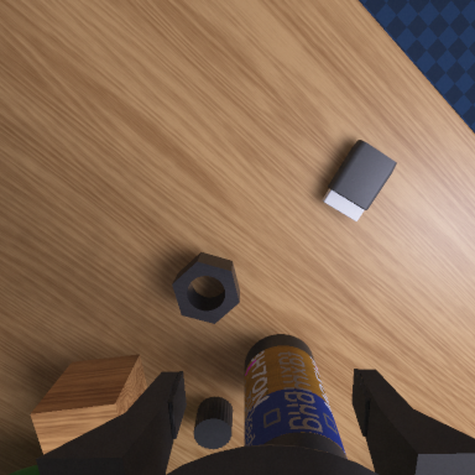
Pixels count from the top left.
State the up/down offset of the cube located at [87, 398] from the gripper's pointing line in the end effector's frame. Roughly is fine.
Just 5 centimeters down.

Looking at the gripper, is the nut located at [199, 302] off to its left or its right?
From what I can see, left.

Using the camera on the wrist, should the hand be nudged up or down to point right at the spot at pixel [48, 173]?
The answer is up.

vertical distance from gripper axis to the cap located at [213, 423] (tool frame)? Roughly is fine.
10 centimeters down relative to the gripper axis.

Camera view: the cap located at [213, 423] left or right of the gripper?
From what I can see, left.

What is the two-direction offset between the gripper axis and the plug located at [359, 179]? Roughly is fine.
Approximately 6 centimeters to the right and 7 centimeters up.

